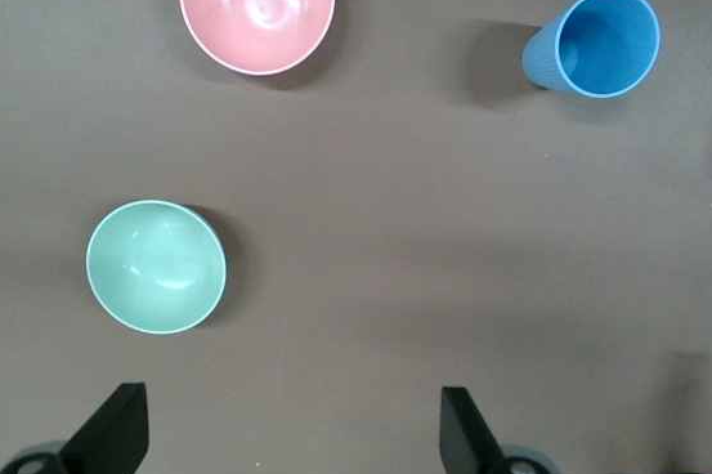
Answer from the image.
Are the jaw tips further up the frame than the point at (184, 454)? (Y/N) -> Y
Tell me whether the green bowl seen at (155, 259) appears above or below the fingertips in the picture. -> above
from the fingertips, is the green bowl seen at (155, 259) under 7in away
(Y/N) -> N
